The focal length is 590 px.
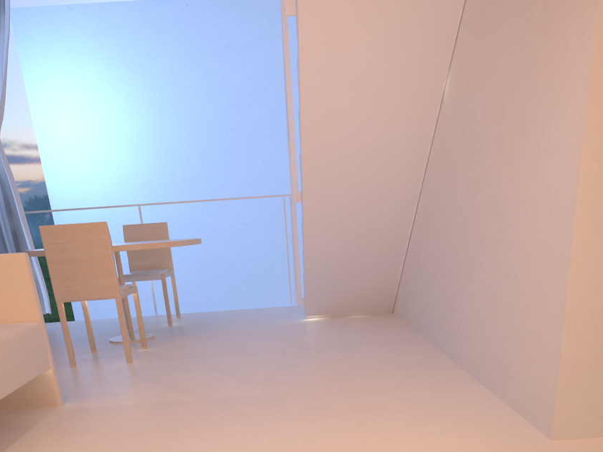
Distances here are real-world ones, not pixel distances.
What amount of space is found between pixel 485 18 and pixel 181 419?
39.9 inches

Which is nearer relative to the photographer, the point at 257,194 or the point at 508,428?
the point at 508,428

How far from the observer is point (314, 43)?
161cm

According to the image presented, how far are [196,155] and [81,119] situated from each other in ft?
5.05

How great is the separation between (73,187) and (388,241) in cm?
761

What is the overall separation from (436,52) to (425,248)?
1.71 feet

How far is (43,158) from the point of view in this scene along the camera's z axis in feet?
29.2

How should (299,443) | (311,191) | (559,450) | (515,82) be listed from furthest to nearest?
(311,191) > (515,82) > (299,443) > (559,450)

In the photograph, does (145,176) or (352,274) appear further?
(145,176)

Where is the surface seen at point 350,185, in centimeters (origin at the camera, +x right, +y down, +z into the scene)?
(15, -11, 194)

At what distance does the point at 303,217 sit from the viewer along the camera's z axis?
2031 mm

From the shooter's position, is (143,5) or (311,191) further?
(143,5)

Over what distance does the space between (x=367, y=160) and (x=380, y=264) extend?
0.48 meters

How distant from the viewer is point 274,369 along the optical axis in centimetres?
161

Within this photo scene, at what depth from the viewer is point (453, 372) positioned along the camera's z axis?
1.45m

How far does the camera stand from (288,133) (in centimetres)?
247

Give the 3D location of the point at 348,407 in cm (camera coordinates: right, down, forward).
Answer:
(10, 36, 121)

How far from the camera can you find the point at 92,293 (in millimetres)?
1810

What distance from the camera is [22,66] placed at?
891 cm

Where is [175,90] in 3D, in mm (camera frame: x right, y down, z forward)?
(-1633, -1612, 8969)

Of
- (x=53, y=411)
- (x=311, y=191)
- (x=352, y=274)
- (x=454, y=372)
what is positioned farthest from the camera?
(x=352, y=274)

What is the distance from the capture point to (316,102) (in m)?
1.72

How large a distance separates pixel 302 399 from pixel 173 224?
311 inches
